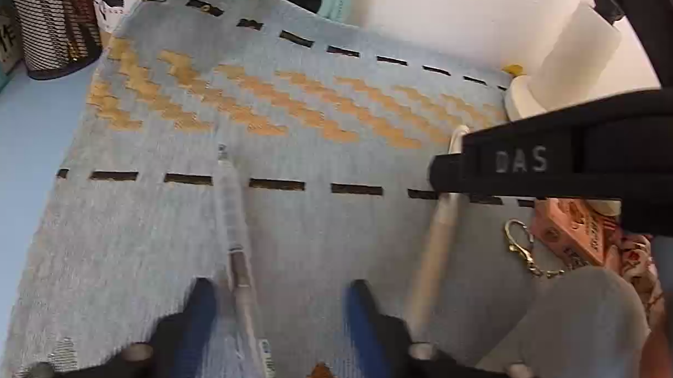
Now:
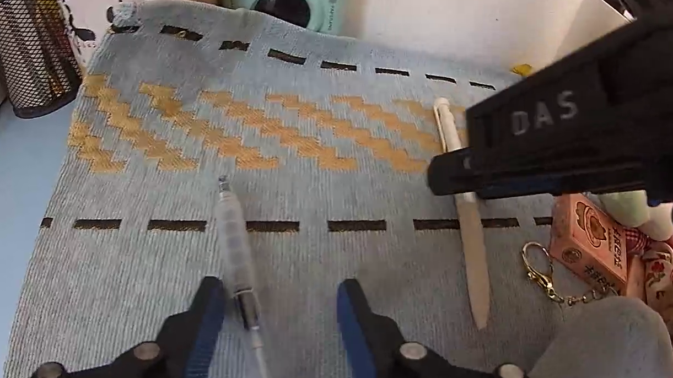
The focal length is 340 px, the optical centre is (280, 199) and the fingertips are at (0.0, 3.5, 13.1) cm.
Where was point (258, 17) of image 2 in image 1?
[273, 0]
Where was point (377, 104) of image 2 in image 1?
[377, 88]
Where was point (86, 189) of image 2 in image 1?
[104, 144]
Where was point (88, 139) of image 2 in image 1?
[107, 99]
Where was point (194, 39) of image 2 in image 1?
[216, 14]
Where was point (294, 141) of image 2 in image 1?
[301, 113]
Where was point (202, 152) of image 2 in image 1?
[215, 117]
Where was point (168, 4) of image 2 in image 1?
out of view
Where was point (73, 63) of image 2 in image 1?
[92, 29]
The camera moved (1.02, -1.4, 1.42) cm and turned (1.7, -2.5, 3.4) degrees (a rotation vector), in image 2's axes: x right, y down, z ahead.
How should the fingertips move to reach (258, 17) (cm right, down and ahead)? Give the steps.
In image 1: (273, 0)
Lens distortion: significant, but it mostly cancels in the depth
Corrected for the turn = (273, 0) rotated by (-1.7, 2.5, -3.4) degrees = (277, 14)
Parallax in x = 277 − 258 = 19 px
Pixels from centre = 277 − 280 = -3 px
Depth = (focal length × move right − pixels from centre × move ahead) ÷ parallax = (340 × 1.02 − (-3) × 1.42) ÷ 19 = (346.8 − (-4.26)) ÷ 19 = 351.06 ÷ 19 = 18.5 cm
Right of the camera ≈ -1.3 cm
Down from the camera ≈ -11.1 cm
Offset = (right, down, depth) − fingertips = (-1.3, -11.1, 18.5) − (0.0, 3.5, 13.1) = (-1.3, -14.6, 5.4) cm
Would the fingertips close on that exact spot? no
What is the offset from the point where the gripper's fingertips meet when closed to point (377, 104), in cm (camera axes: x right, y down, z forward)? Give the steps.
In image 1: (377, 88)
Lens distortion: too large to triangulate
Depth by eye ≈ 19.7 cm
Right of the camera ≈ 6.0 cm
Down from the camera ≈ -5.8 cm
Offset = (right, down, depth) − fingertips = (6.0, -5.8, 19.7) − (0.0, 3.5, 13.1) = (6.0, -9.3, 6.6) cm
Would the fingertips close on that exact spot? no
